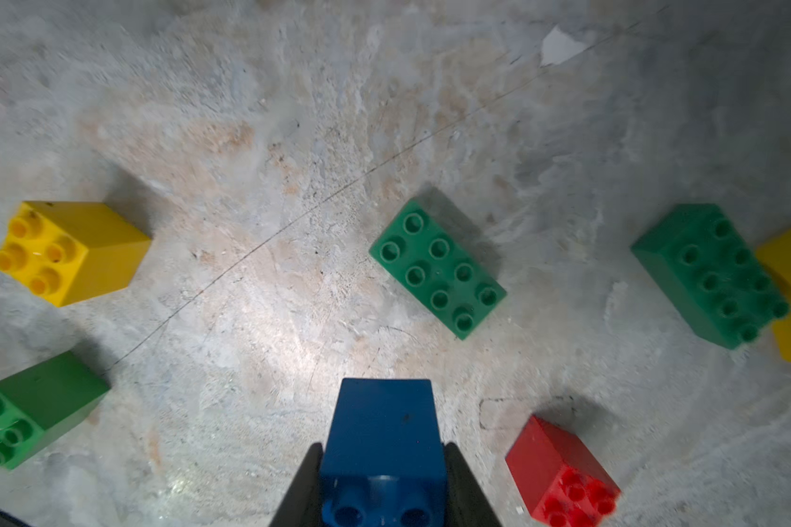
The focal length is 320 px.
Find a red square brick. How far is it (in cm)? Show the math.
Location: (560, 472)
Edges: (536, 520), (583, 445)
Span in pixels = √((583 - 536)² + (520 - 445)²) = 89 px
Actual span ≈ 4.7 cm
Depth = focal length × actual span / span in pixels = 320 × 4.7 / 89 = 16.9 cm
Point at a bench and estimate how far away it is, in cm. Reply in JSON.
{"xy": [260, 147], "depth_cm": 16.3}
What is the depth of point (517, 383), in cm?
18.6
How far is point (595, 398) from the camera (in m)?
0.187
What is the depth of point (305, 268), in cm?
17.5
